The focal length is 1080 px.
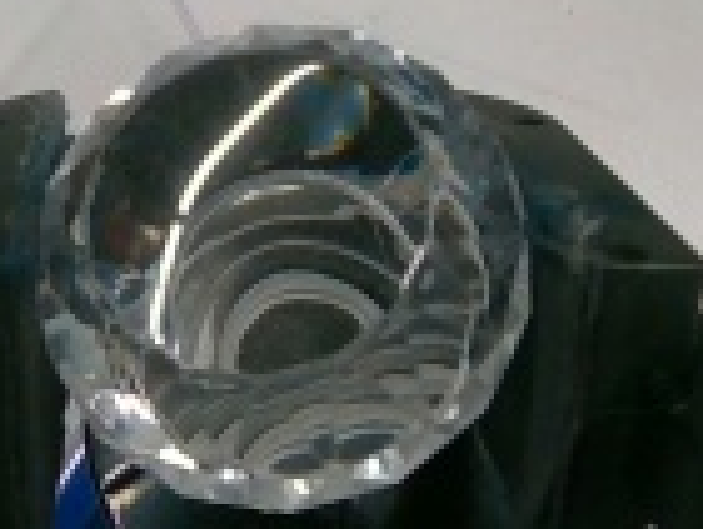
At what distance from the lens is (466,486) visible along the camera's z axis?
10.3 centimetres

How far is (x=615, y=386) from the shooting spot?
8.9 cm

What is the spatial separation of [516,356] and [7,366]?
4.4cm

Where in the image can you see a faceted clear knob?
[286,266]

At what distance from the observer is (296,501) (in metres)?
0.088

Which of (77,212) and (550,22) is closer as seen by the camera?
(77,212)

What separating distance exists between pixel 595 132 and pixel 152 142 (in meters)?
0.165

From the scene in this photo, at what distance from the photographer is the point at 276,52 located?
100mm

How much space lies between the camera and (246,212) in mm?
99

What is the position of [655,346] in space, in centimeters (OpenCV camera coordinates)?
(2.3, 0.6, 8.8)

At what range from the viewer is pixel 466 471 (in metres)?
0.104

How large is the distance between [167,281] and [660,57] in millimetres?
189

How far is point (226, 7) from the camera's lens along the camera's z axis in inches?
10.41

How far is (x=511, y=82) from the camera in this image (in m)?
0.252

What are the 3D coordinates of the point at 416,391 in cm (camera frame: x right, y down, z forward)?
(0.5, 1.1, 9.2)

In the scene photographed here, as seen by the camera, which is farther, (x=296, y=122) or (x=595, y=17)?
(x=595, y=17)

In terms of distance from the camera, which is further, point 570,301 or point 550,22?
point 550,22

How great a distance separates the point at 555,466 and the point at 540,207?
0.022m
